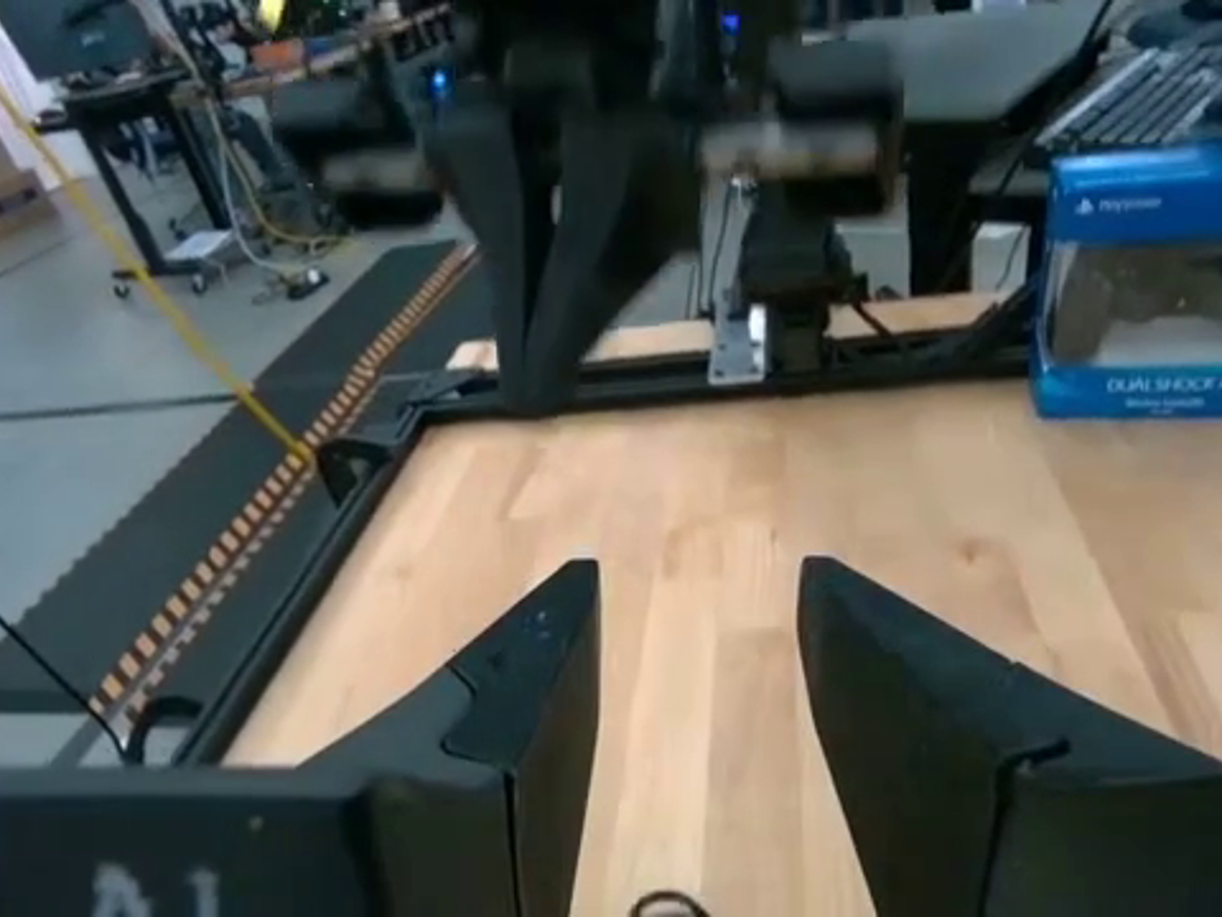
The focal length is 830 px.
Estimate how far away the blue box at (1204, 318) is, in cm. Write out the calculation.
Actual size ≈ 19.3 cm
Opposite edges: (1204, 143), (1204, 416)
Size in the image = 416 - 143 = 273 px
Depth = focal length * actual size / size in the image = 830 * 19.3 / 273 = 58.7 cm
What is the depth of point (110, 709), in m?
1.747
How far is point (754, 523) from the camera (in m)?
0.602
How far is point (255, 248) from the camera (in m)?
4.306
